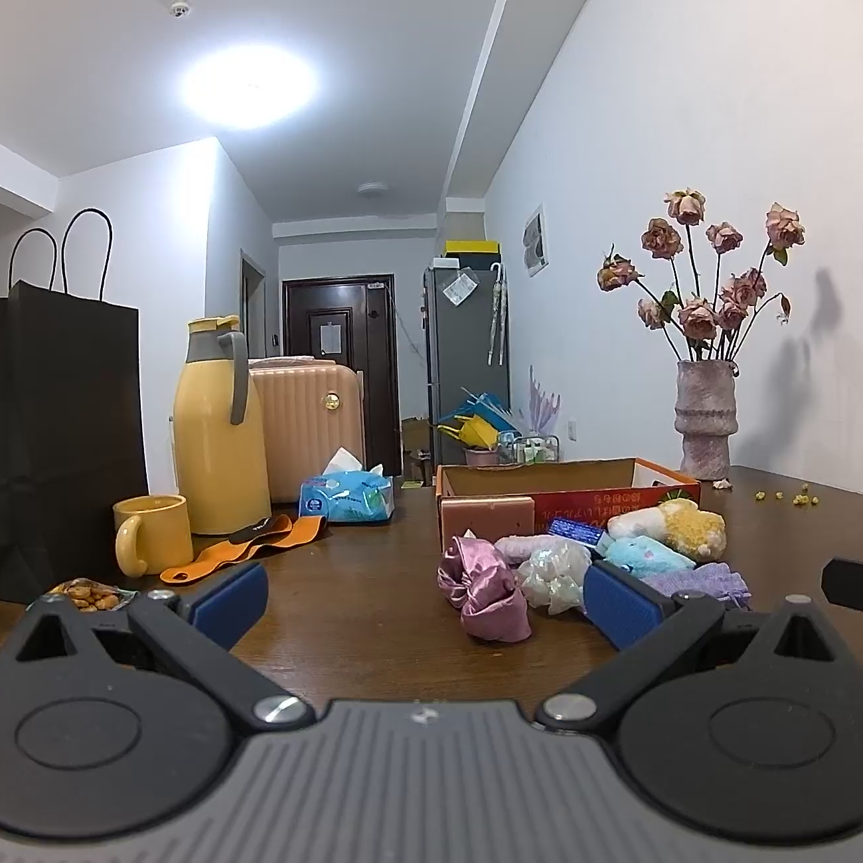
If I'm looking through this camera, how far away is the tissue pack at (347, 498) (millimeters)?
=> It's roughly 719 millimeters from the lens.
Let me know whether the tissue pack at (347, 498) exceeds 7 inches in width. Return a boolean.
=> False
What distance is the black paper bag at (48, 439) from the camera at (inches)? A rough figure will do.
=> The depth is 16 inches.
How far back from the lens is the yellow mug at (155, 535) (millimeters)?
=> Depth: 499 millimeters.
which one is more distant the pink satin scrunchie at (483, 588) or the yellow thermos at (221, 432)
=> The yellow thermos lies farther out.
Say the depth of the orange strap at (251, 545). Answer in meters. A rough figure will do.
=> I'd estimate 0.60 meters.
